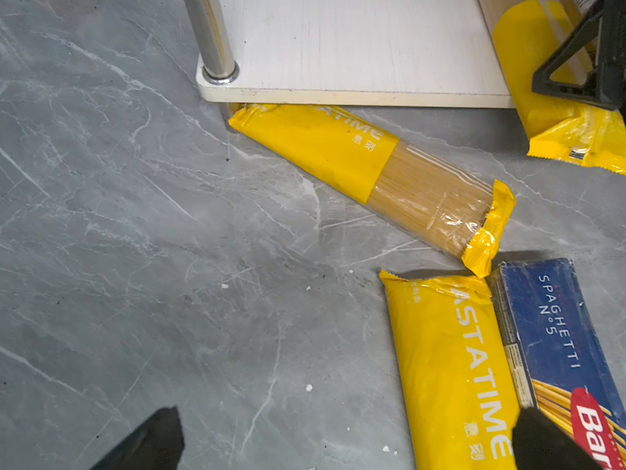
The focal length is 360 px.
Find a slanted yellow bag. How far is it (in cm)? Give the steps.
Pixel: (451, 353)
Opposite edges: (407, 414), (516, 394)
Size in pixels = sqrt((516 - 407)**2 + (414 - 394)**2) = 111 px
Physical size ~ 8.0 cm
Depth = focal length * physical size / size in pixels = 360 * 8.0 / 111 = 25.9 cm
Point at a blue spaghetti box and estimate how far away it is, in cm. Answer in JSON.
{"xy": [564, 382], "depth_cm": 25.5}
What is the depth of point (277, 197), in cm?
33.7
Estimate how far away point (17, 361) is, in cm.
26.3
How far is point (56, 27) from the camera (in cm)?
39.6
